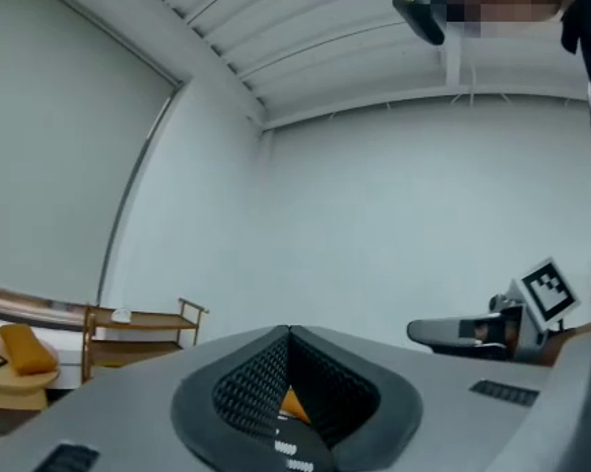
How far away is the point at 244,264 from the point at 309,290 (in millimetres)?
701

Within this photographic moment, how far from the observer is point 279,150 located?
6.958 ft

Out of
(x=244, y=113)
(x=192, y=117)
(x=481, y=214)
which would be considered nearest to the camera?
(x=481, y=214)

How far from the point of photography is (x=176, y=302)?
142.6 cm

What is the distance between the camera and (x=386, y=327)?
4.177 feet

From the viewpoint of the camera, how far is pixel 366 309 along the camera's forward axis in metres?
1.36

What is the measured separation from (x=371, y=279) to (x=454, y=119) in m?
1.55

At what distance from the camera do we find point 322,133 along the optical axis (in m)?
1.93

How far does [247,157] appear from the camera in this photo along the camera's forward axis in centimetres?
204.9

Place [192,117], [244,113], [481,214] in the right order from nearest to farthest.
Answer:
[481,214] < [192,117] < [244,113]

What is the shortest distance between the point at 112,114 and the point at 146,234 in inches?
36.37

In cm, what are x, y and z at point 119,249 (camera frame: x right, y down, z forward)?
(-111.9, 9.8, 106.5)

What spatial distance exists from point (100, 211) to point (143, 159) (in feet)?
1.62

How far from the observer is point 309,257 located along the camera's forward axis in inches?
65.39

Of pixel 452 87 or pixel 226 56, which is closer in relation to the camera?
pixel 452 87

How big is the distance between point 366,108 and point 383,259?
58.27 inches

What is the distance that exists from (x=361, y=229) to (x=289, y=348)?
152.1 cm

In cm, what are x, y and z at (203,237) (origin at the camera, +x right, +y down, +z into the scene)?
(-77.4, 1.6, 164.3)

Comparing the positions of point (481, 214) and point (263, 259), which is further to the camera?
point (263, 259)

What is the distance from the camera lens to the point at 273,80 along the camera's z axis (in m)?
1.74

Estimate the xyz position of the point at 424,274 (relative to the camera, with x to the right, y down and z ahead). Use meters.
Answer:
(0.866, 0.263, 1.254)

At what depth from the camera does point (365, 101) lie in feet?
5.33

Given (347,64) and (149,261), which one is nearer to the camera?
(149,261)
